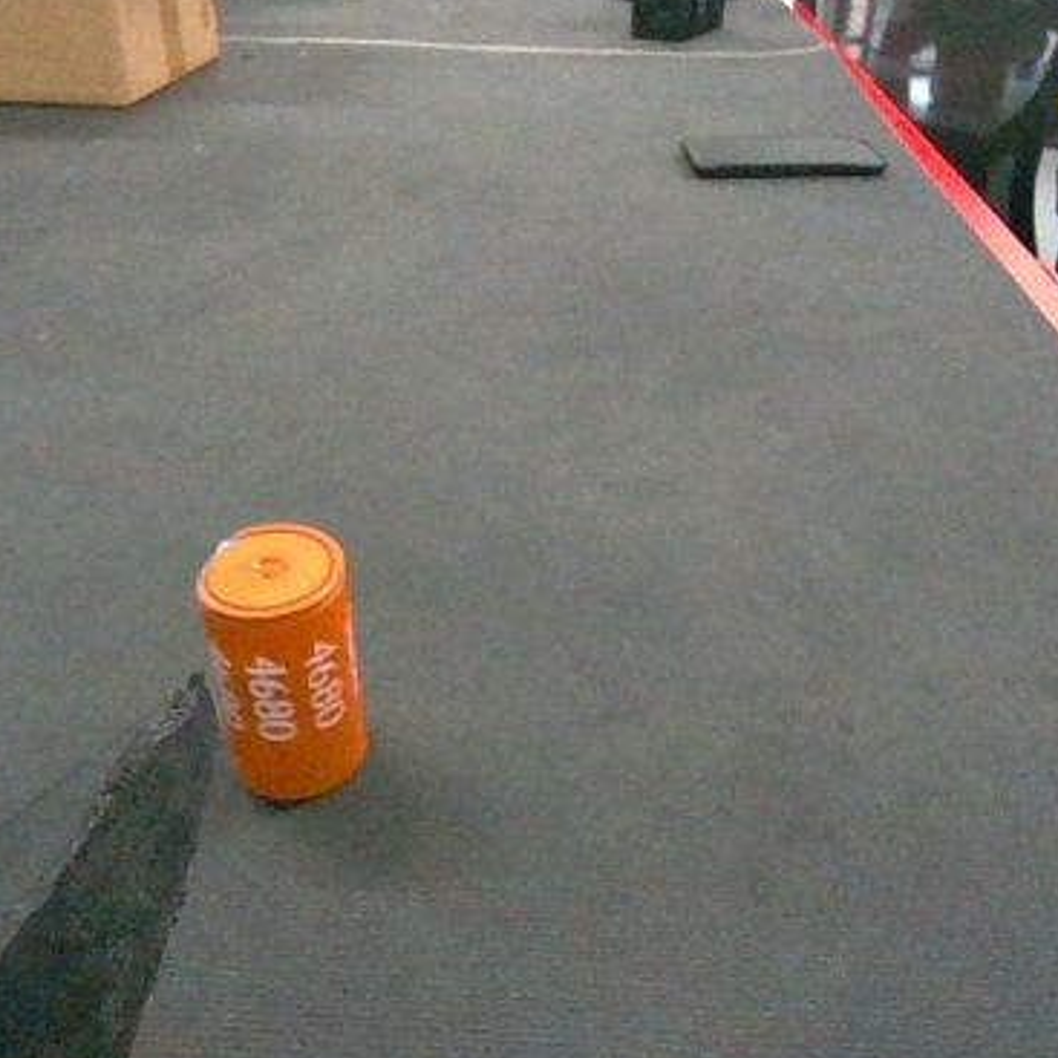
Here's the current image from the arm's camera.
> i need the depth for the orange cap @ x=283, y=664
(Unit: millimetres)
343 mm
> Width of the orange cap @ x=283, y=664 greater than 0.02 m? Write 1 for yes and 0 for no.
1
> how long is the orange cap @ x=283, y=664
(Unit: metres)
0.091 m
